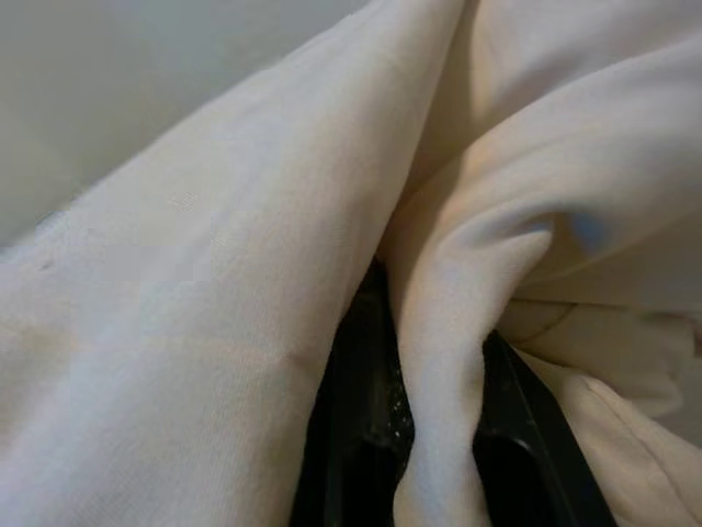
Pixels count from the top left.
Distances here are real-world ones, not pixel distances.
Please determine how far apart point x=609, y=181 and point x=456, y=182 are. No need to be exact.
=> 23 millimetres
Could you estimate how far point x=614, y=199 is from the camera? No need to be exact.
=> 64 millimetres
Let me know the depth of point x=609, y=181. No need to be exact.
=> 64 millimetres
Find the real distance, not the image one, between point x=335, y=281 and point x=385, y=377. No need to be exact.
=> 15 millimetres
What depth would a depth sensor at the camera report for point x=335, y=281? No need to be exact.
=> 65 millimetres
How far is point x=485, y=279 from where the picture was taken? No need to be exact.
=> 64 millimetres
